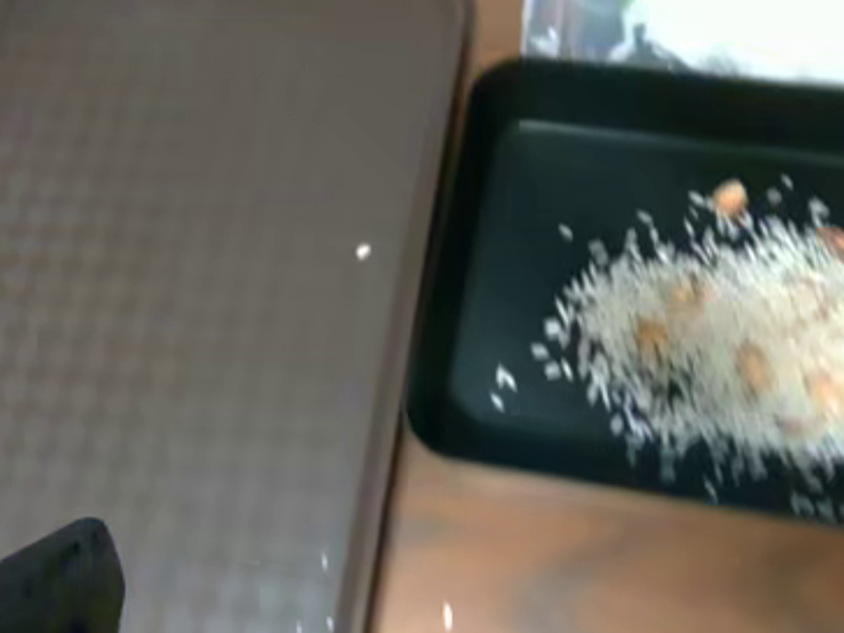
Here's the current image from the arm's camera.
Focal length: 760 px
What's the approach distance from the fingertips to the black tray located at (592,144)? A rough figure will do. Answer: 30 centimetres
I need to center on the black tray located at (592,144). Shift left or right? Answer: right
